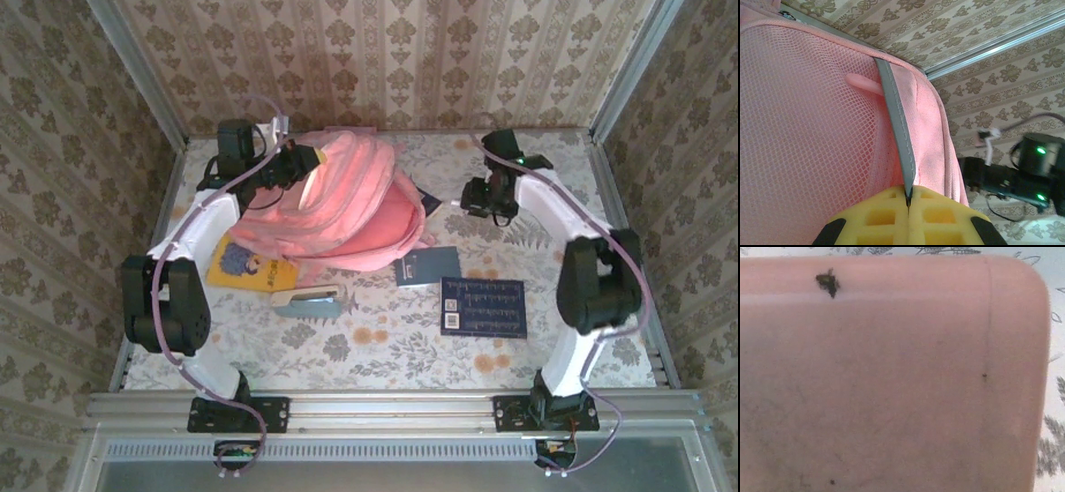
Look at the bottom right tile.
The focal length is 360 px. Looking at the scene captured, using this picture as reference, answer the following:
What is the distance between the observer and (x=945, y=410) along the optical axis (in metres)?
0.062

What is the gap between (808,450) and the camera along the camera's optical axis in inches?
2.40

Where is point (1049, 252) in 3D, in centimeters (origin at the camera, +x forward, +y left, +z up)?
(19.3, -7.5, 6.0)

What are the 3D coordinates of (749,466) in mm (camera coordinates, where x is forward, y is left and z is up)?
(61, 28, -18)

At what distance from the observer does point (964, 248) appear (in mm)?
194

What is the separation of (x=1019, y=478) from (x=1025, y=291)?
0.033 m

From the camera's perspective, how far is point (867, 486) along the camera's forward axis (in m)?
0.063

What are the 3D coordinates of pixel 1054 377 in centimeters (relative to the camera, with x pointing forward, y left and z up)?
(19.3, -7.9, -0.4)

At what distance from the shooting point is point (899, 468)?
0.206 ft

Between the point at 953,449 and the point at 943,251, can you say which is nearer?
the point at 953,449

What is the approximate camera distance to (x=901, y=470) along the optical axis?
63mm

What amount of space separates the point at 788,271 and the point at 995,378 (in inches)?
1.54

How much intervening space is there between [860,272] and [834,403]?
22 mm

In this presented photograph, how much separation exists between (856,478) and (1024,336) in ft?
0.123

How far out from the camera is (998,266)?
6.2 cm

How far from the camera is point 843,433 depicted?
0.061 m

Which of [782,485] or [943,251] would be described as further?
[943,251]

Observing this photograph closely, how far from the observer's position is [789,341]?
2.27 inches

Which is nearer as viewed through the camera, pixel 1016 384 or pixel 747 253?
pixel 1016 384
